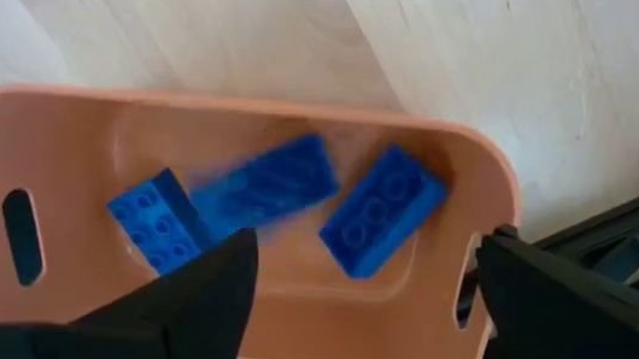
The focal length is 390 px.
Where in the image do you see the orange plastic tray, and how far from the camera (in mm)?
(240,121), 214 mm

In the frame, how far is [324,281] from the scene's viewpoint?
24.5 centimetres

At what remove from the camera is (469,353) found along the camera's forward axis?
6.34 inches

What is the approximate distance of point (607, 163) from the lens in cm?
21.1

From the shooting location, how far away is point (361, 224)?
204 millimetres

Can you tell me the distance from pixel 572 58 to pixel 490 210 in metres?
0.106

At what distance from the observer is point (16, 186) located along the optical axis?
0.556 ft

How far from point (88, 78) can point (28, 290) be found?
11.2cm

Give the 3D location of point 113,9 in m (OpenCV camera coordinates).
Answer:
(-0.106, -0.088, 0.200)

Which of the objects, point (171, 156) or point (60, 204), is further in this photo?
point (171, 156)

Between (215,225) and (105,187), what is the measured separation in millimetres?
65

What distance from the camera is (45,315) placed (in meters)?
0.191

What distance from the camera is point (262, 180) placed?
0.216 m

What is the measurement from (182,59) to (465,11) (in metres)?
0.147

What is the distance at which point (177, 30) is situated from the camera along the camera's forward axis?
20.1 centimetres

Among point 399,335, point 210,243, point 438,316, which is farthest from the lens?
point 210,243

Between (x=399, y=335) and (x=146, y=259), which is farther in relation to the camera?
(x=146, y=259)

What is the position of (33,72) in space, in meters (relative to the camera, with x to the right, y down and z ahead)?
(-0.158, -0.059, 0.215)
